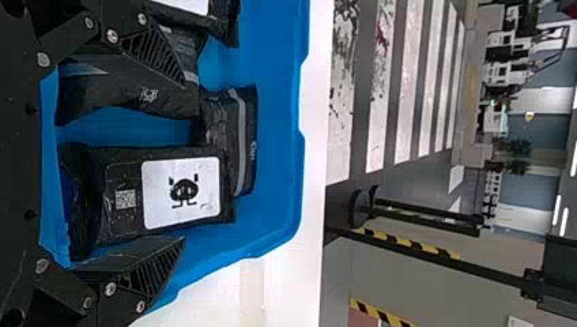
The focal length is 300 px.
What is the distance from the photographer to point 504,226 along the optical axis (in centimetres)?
1041.3

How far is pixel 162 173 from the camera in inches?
9.44

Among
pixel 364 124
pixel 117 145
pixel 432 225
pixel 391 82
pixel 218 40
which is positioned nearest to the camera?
pixel 117 145

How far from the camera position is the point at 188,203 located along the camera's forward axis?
25.6 centimetres

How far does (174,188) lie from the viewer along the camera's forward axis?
24.7cm

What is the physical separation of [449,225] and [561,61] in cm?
944.9

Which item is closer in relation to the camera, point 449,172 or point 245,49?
point 245,49

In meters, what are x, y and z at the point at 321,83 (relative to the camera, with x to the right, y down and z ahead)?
(0.054, -0.128, 0.481)

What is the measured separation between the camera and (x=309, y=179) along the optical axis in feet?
1.59

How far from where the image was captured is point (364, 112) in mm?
2391

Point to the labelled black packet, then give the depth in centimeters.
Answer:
[123, 200], 22.3 centimeters

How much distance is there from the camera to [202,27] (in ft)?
0.87

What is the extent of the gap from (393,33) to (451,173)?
4.34 meters

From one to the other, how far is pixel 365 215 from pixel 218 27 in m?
2.49

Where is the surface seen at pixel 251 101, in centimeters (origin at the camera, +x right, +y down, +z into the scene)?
(-4.1, -6.6, 31.8)

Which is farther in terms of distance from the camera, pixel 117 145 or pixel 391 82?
pixel 391 82

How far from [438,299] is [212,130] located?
241.4 cm

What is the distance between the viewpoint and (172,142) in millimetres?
282
